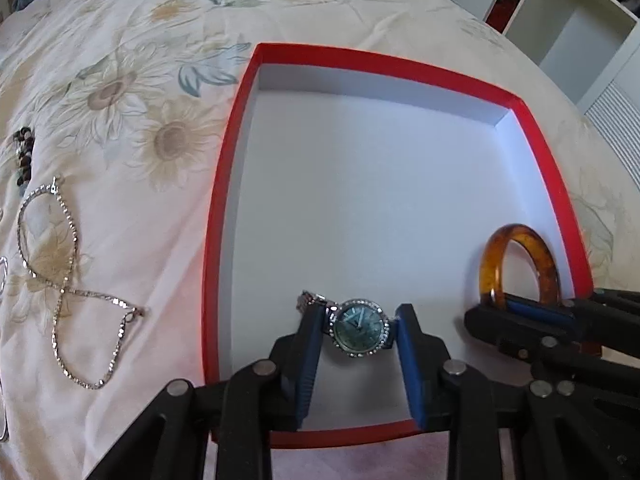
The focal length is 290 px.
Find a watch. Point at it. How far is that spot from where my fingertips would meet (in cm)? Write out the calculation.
Where the fingertips would meet: at (359, 312), depth: about 13.1 cm
Watch: at (357, 324), depth: about 11.1 cm
Forward = object depth - fingertip depth = 11.1 - 13.1 = -2.0 cm
Right of the fingertips: about -0.1 cm
Down from the fingertips: about 0.0 cm
Total distance = sqrt(forward^2 + right^2 + down^2) = sqrt((-2.0)^2 + (-0.1)^2 + 0.0^2) = 2.0 cm
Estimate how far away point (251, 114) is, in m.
0.16
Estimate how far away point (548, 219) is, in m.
0.18
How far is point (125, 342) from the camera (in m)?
0.10
